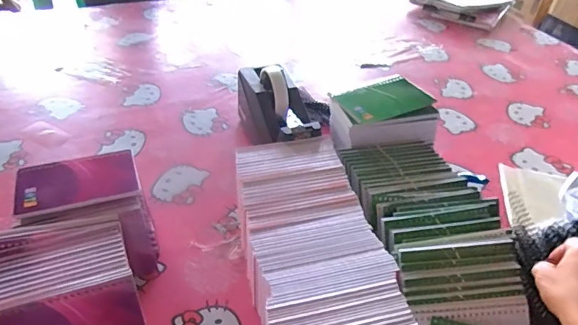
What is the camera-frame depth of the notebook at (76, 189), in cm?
49.3
